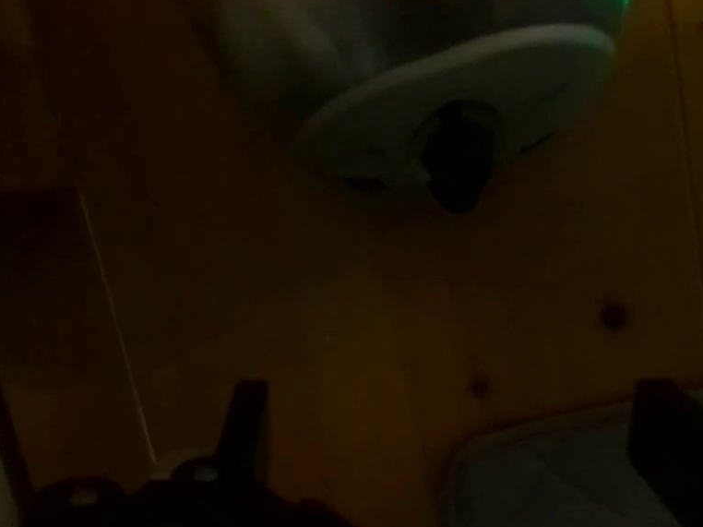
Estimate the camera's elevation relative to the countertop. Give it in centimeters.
Roughly 34.2 centimetres

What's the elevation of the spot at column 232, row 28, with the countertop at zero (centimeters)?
Roughly 16.1 centimetres

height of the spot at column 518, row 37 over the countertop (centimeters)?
Roughly 15.9 centimetres

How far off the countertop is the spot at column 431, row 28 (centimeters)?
Roughly 16.4 centimetres

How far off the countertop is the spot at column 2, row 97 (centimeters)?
Roughly 3.2 centimetres

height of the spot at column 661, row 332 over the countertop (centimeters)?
Roughly 0.0 centimetres

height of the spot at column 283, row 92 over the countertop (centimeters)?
Roughly 15.2 centimetres

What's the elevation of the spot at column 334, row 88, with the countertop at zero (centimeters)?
Roughly 15.7 centimetres

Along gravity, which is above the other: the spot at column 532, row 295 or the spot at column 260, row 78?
The spot at column 260, row 78

